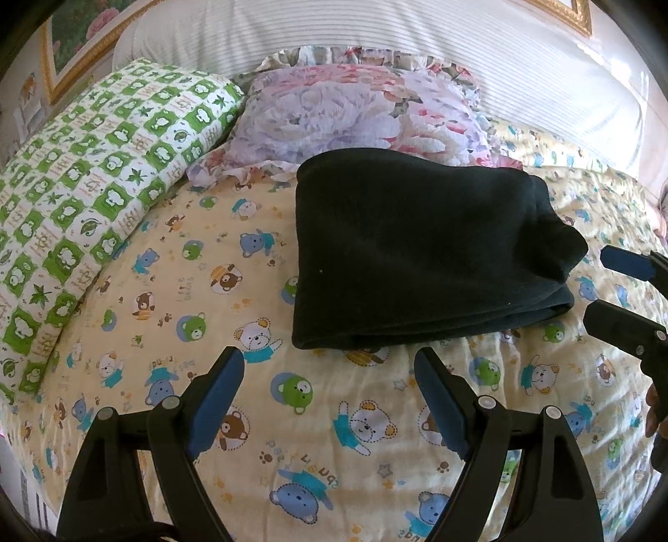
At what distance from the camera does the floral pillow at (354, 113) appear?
26.4 cm
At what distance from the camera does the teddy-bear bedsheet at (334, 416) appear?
13.4 cm
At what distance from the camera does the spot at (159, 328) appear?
17.4 cm
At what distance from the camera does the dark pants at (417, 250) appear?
14.2 cm
